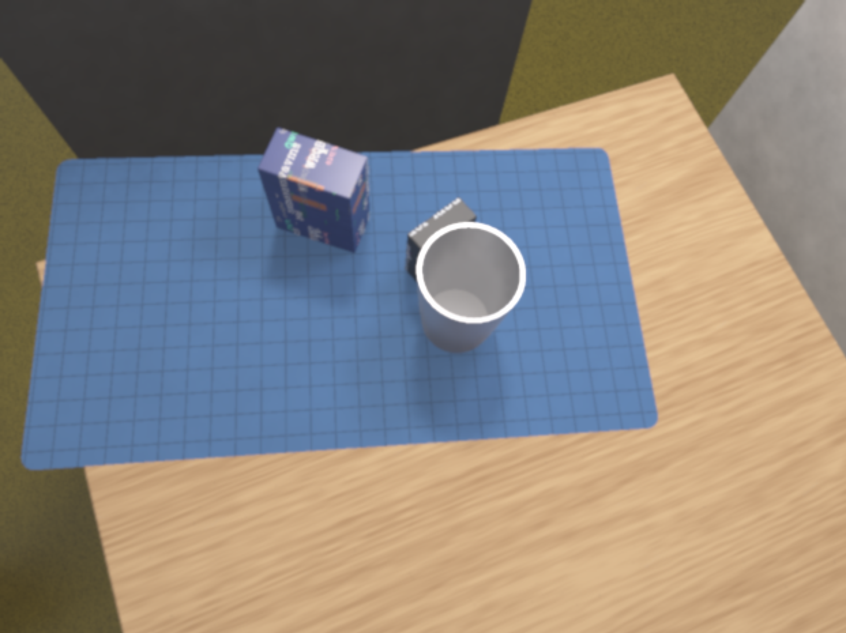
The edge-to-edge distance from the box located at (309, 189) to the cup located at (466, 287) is 0.08 meters.
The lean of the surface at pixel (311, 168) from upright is 90 degrees.
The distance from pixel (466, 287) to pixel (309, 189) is 0.18 meters.
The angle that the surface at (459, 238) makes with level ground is 87 degrees.
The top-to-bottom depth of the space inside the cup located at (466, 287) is 0.11 meters.
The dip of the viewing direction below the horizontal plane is 70 degrees.
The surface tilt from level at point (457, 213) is 0 degrees.
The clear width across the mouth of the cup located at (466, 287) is 0.08 meters.
